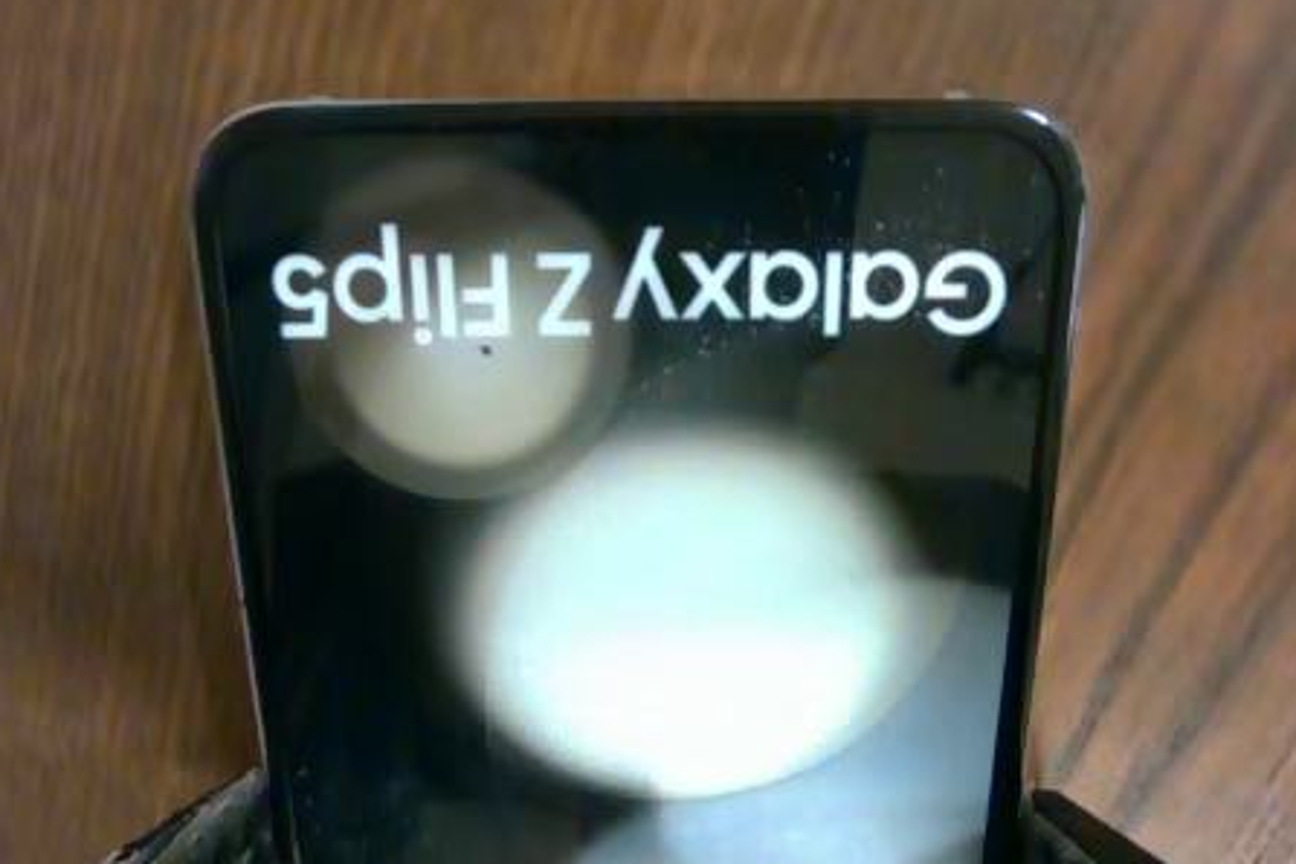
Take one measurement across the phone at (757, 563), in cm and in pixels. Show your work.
Actual span ≈ 6.9 cm
Edge pixels: (239, 563), (1045, 563)
Apparent span = 1045 − 239 = 806 px
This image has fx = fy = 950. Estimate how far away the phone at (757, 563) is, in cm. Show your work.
Distance = focal length × actual span / apparent span = 950 × 6.9 / 806 = 8.1 cm
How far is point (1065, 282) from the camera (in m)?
0.075
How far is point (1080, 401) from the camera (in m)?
0.086
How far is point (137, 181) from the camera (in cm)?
8.5
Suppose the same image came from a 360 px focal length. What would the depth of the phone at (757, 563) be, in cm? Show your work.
Distance = focal length × actual span / apparent span = 360 × 6.9 / 806 = 3.1 cm
